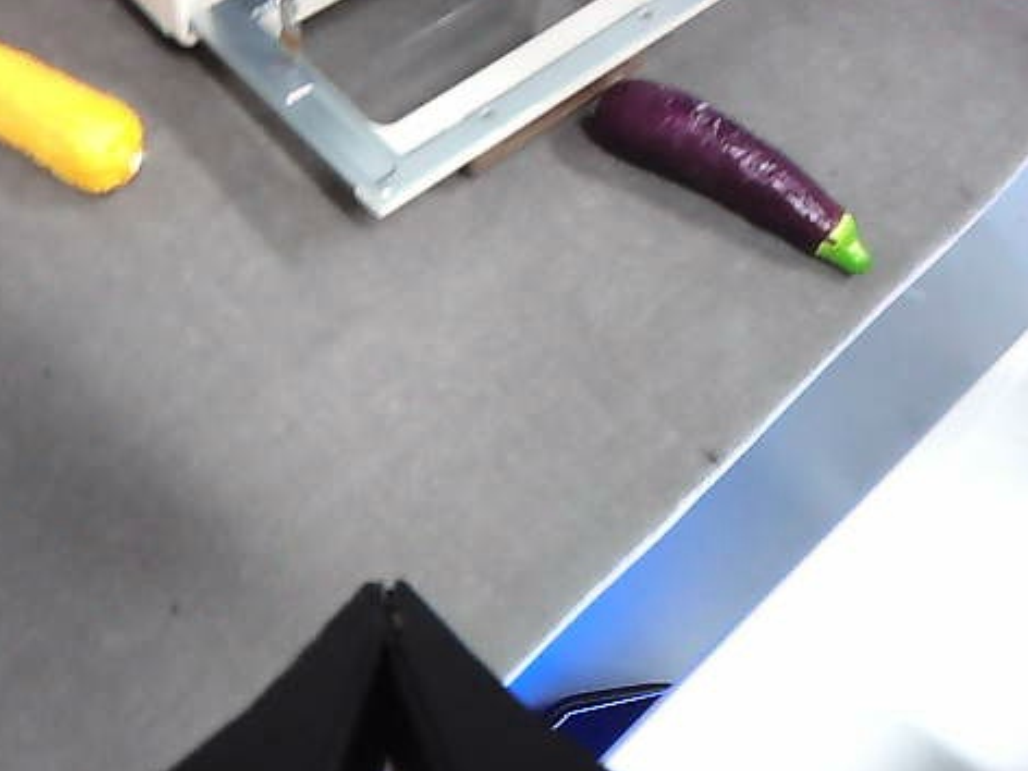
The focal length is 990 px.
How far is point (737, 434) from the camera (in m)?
0.493
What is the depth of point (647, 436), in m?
0.488
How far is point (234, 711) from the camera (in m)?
0.415
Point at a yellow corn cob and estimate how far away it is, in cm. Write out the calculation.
Position in the image: (11, 96)
Edges: (12, 147), (52, 67)
Apparent size = √((52 − 12)² + (147 − 67)²) = 89 px
True size ≈ 4.6 cm
Depth = focal length × true size ÷ apparent size = 990 × 4.6 ÷ 89 = 51.2 cm
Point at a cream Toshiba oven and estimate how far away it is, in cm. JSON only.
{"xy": [408, 27], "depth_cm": 58.7}
